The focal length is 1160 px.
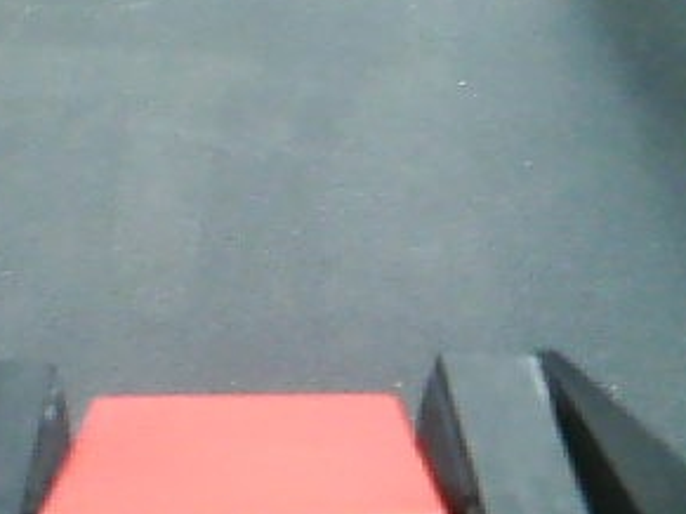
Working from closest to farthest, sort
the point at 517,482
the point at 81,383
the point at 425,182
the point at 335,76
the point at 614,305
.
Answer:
the point at 517,482 → the point at 81,383 → the point at 614,305 → the point at 425,182 → the point at 335,76

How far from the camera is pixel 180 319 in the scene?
0.537 meters

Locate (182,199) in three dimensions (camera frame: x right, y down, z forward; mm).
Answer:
(-83, -30, 605)

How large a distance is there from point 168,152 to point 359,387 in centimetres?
19.8

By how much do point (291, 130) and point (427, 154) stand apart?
0.078 m

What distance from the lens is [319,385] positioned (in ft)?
1.673

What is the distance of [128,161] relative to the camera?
627 millimetres

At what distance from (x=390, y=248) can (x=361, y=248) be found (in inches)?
0.55

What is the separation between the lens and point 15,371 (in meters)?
0.105

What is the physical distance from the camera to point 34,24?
0.735m

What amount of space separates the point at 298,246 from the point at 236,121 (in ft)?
0.377

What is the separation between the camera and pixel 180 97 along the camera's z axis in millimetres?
677

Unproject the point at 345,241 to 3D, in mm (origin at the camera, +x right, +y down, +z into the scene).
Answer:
(1, -8, 584)

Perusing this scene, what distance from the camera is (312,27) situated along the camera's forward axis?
0.748 meters

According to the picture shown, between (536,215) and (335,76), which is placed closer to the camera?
(536,215)

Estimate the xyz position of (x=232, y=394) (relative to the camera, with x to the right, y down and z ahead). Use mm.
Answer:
(-47, 58, 504)

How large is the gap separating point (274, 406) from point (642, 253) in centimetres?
49.4

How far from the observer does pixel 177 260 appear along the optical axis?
0.568 m

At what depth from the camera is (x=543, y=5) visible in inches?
30.59

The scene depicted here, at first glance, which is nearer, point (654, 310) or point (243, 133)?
point (654, 310)

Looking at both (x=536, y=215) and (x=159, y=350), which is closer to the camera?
(x=159, y=350)

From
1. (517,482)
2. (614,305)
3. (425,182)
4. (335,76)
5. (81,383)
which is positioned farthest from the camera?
(335,76)

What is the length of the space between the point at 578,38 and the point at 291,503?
685 mm
